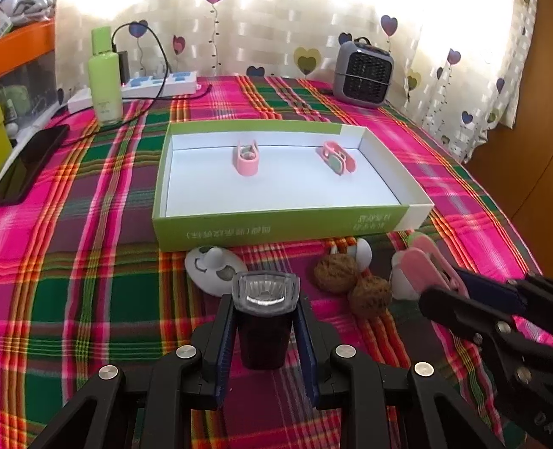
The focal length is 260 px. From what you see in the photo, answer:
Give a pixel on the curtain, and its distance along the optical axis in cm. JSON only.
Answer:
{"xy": [285, 24], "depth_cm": 47.2}

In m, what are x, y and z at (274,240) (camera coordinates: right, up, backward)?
(-0.001, -0.012, -0.197)

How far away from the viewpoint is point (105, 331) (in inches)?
5.19

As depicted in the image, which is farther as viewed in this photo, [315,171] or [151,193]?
[315,171]

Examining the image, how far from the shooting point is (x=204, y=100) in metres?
0.385

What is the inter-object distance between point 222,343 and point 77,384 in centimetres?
12.0

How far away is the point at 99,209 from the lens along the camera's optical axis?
19.8 cm

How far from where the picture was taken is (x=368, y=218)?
20.3 cm

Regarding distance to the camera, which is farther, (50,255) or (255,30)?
(255,30)

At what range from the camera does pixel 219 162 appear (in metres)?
0.263

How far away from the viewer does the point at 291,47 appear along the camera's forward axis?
0.525m

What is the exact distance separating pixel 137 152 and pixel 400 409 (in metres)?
0.317

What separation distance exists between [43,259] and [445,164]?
0.549m

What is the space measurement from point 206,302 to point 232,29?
55.9 cm

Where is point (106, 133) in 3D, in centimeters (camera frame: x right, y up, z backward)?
(-23.3, 13.0, -29.1)

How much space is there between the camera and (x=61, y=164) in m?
0.233

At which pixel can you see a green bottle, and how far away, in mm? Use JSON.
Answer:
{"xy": [105, 74], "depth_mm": 256}

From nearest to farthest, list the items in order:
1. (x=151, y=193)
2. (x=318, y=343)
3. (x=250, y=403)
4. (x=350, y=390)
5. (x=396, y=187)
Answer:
(x=350, y=390) → (x=318, y=343) → (x=250, y=403) → (x=151, y=193) → (x=396, y=187)

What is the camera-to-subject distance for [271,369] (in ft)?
0.435
